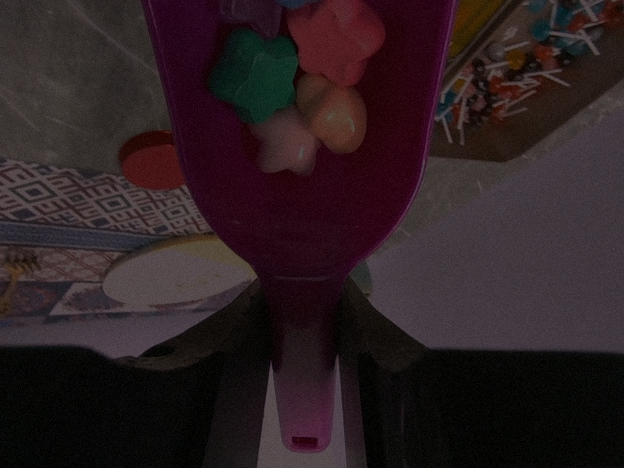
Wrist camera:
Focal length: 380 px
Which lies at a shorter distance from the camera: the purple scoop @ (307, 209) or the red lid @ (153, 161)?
purple scoop
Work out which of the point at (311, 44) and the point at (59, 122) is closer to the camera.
point at (311, 44)
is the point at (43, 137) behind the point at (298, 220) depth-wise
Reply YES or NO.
YES
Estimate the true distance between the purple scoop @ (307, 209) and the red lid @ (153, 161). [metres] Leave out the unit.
0.251
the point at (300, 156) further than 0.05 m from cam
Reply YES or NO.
YES
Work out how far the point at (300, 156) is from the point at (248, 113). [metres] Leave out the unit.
0.016
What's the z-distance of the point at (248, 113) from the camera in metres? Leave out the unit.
0.088
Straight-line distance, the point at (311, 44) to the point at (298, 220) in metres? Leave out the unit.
0.042
